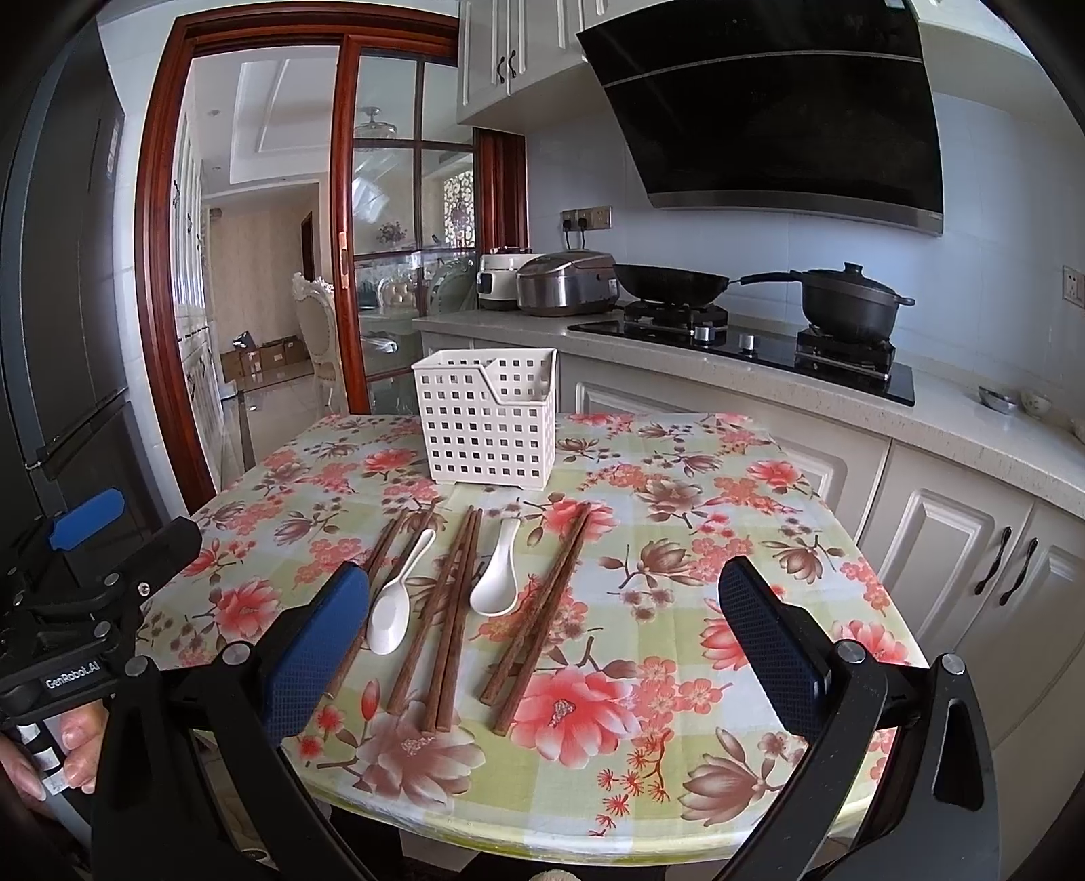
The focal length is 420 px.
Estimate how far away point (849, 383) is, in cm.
56.9
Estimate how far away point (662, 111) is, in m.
0.846
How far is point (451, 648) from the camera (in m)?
0.269
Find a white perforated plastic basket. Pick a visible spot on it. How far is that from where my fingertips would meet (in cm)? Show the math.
Where the fingertips would meet: pixel (549, 563), depth ≈ 12.9 cm
White perforated plastic basket: pixel (487, 405), depth ≈ 44.4 cm
Ahead = object depth - fingertip depth = 44.4 - 12.9 = 31.5 cm
Right of the fingertips ≈ -6.3 cm
Down from the fingertips ≈ -8.2 cm
Total distance = sqrt(ahead^2 + right^2 + down^2) = sqrt(31.5^2 + (-6.3)^2 + (-8.2)^2) = 33.2 cm
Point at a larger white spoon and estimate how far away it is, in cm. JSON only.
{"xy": [390, 616], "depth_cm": 28.2}
